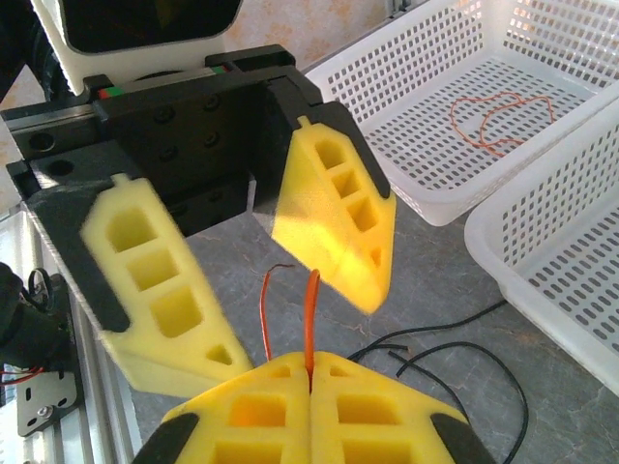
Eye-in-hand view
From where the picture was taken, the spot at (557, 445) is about 28.9 cm away.
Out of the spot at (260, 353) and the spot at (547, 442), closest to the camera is the spot at (547, 442).
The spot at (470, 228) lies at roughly 29.0 cm from the camera.
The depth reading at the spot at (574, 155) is 31.3 cm.
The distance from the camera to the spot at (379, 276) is 11.9 cm.
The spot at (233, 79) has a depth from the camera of 12.6 cm.
